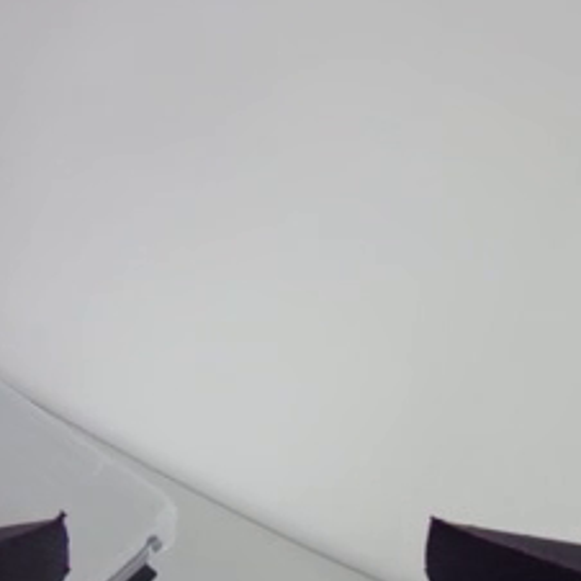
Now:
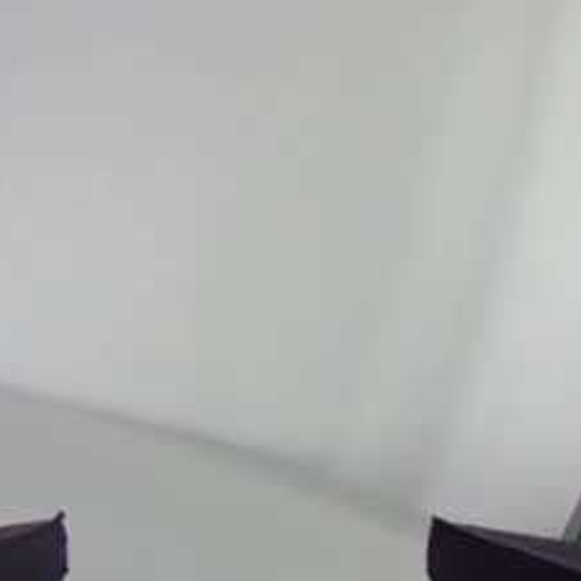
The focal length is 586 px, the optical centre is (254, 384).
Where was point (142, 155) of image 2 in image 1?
[400, 259]
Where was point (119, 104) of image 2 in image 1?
[381, 184]
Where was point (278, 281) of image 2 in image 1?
[524, 443]
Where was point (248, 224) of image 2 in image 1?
[508, 373]
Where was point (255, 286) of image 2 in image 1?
[497, 444]
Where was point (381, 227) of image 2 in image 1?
out of view
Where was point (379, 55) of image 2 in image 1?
out of view
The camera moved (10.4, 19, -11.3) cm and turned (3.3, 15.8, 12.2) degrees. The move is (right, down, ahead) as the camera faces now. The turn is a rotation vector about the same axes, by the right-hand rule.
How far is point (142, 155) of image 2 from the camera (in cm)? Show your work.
Same point in image 1: (400, 259)
Lens distortion: too large to triangulate
Estimated depth ≈ 69.7 cm
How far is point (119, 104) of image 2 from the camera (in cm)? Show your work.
Same point in image 1: (381, 184)
Lens distortion: too large to triangulate
Estimated depth ≈ 67.6 cm
